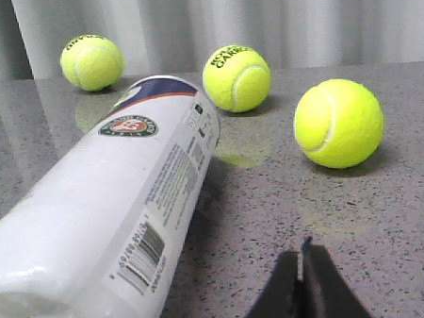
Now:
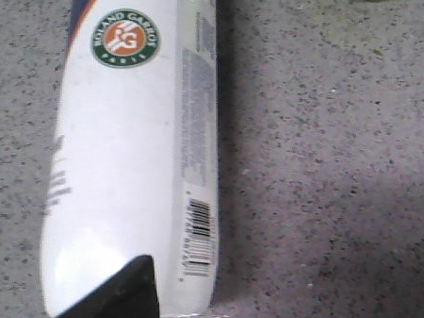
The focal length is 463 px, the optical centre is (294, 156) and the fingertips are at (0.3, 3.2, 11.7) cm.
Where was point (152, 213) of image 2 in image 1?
[105, 211]
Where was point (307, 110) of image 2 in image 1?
[283, 238]
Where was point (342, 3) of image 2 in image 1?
[320, 178]
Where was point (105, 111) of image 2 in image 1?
[93, 154]
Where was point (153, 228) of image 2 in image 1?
[100, 222]
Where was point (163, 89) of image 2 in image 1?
[149, 153]
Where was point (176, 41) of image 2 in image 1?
[171, 137]
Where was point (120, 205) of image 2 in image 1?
[76, 198]
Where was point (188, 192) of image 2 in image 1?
[147, 216]
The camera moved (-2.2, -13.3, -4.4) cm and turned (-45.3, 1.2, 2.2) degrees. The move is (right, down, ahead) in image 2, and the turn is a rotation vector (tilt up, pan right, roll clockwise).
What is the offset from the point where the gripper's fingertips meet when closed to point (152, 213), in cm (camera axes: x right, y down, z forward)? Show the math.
Same point in image 1: (105, 211)
Lens distortion: small
Without the rotation = (105, 211) rotated by (45.3, -1.2, -2.2) degrees = (36, -203)
Parallax in y = -203 - 213 = -416 px
Pixels from centre = -203 - 156 = -359 px
Depth = (focal length * move down - pixels from centre * move ahead) / parallax = (463 * (-13.3) - (-359) * (-4.4)) / (-416) = (-6157.9 - 1579.6) / (-416) = -7737.5 / (-416) = 18.6 cm
Right of the camera = (x - centre x) * depth / focal length = (152 - 294) * 18.6 / 463 = -5.7 cm
Down from the camera = (y - centre y) * depth / focal length = (213 - 156) * 18.6 / 463 = 2.3 cm
From the fingertips = (right, down, depth) - fingertips = (-5.7, 2.3, 18.6) - (0.3, 3.2, 11.7) = (-6.0, -0.9, 6.9) cm
Between the fingers? no
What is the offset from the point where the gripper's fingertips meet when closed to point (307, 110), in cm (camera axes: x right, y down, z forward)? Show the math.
Same point in image 1: (283, 238)
Lens distortion: small
Without the rotation = (283, 238) rotated by (45.3, -1.2, -2.2) degrees = (265, -171)
Parallax in y = -171 - 110 = -281 px
Pixels from centre = -171 - 156 = -327 px
Depth = (focal length * move down - pixels from centre * move ahead) / parallax = (463 * (-13.3) - (-327) * (-4.4)) / (-281) = (-6157.9 - 1438.8) / (-281) = -7596.7 / (-281) = 27.0 cm
Right of the camera = (x - centre x) * depth / focal length = (307 - 294) * 27.0 / 463 = 0.8 cm
Down from the camera = (y - centre y) * depth / focal length = (110 - 156) * 27.0 / 463 = -2.7 cm
From the fingertips = (right, down, depth) - fingertips = (0.8, -2.7, 27.0) - (0.3, 3.2, 11.7) = (0.5, -5.9, 15.3) cm
Between the fingers? no
